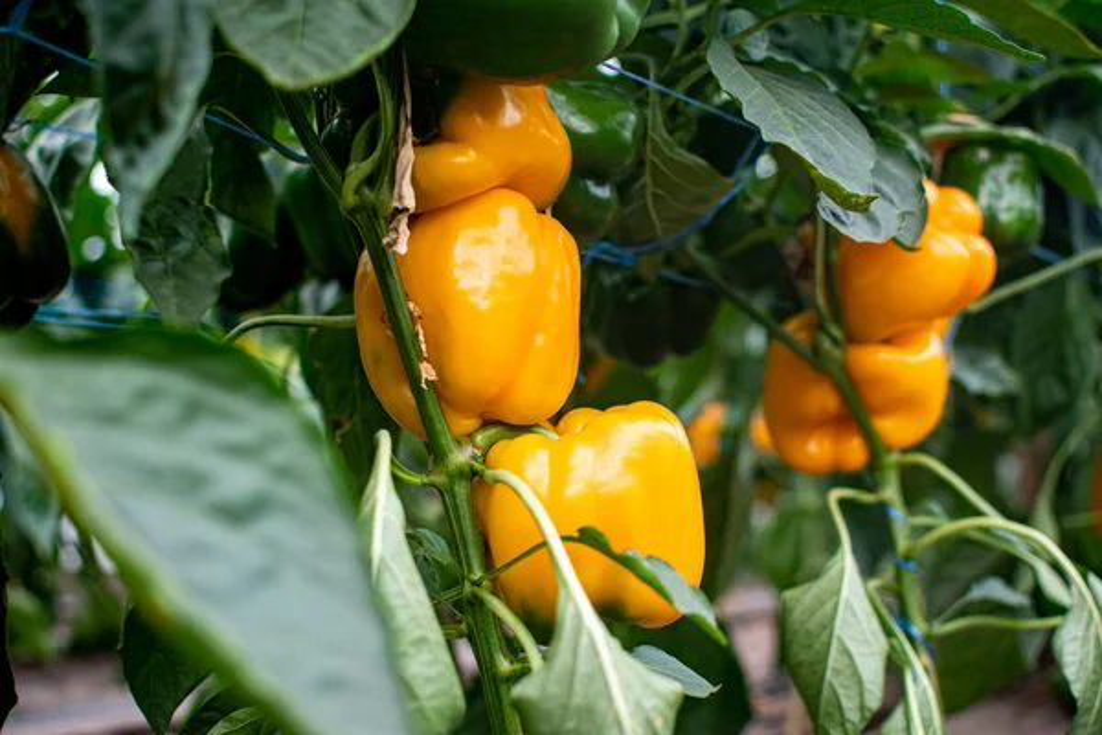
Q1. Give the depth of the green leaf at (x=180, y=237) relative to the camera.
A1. 629 mm

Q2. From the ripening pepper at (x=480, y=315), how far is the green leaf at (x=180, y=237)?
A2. 141 mm

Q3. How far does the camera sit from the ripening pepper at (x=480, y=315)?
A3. 569 mm

